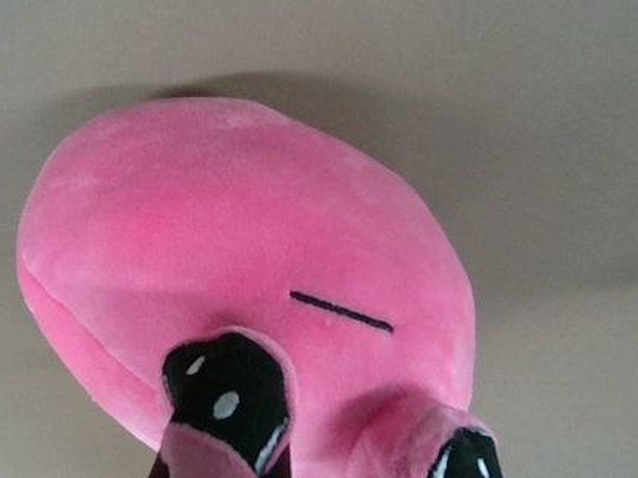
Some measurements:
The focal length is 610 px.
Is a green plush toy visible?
no

Find the toy and give the pixel.
(245,253)

